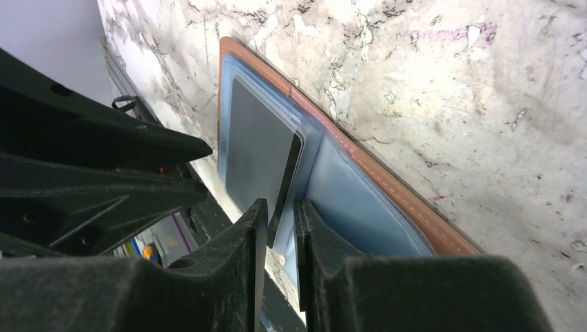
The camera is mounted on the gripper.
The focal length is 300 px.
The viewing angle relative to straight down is 57 deg.
